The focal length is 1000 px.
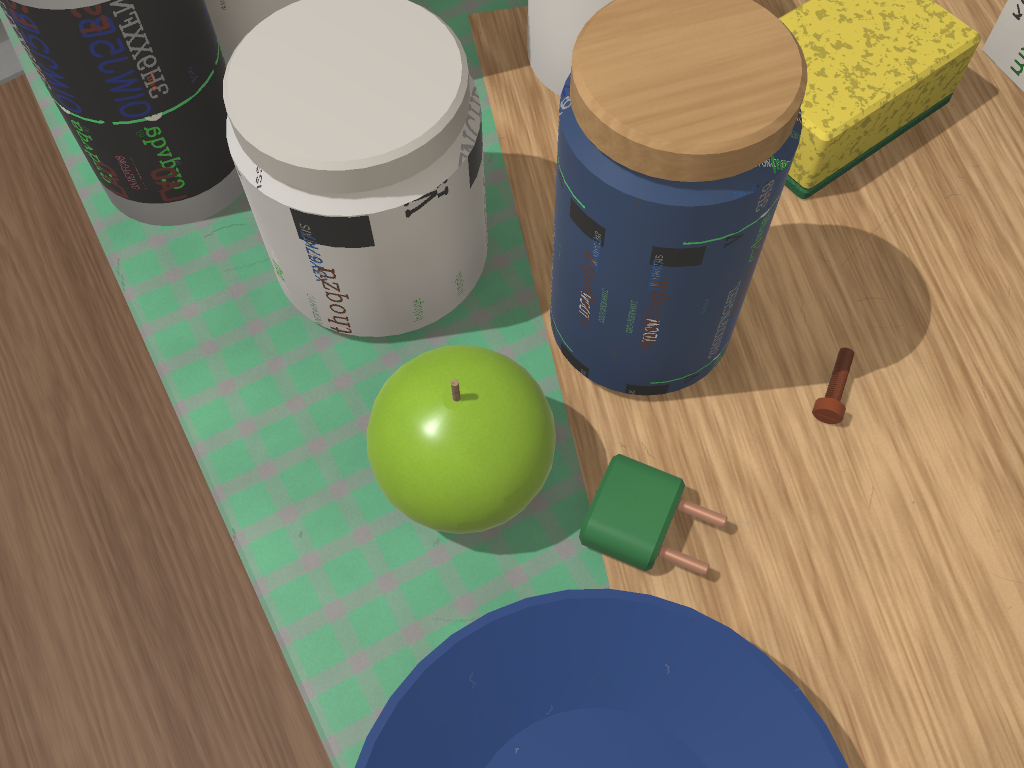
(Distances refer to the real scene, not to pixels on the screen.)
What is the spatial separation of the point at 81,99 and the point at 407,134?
134 millimetres

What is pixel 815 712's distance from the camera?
0.304 metres

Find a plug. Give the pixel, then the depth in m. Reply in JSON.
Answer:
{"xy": [640, 515], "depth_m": 0.343}

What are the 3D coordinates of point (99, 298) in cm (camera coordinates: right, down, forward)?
(-46.9, -9.7, 113.8)

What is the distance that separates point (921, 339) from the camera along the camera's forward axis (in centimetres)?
39.5

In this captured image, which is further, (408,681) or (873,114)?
(873,114)

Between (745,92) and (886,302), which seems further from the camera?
(886,302)

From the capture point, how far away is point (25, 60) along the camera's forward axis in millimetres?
474

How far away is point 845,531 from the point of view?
35.7 centimetres

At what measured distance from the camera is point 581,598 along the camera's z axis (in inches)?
12.68

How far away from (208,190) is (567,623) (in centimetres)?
23.3

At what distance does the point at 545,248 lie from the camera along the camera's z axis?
41.8 cm

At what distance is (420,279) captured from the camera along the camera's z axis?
1.202ft

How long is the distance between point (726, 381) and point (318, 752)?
0.662m

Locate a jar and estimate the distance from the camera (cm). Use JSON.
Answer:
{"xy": [668, 183], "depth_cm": 27.8}

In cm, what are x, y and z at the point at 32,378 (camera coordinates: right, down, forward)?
(-52.1, -0.6, 108.8)

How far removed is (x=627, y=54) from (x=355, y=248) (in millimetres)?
115

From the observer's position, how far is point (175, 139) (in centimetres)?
38.7

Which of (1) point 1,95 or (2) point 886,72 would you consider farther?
(1) point 1,95
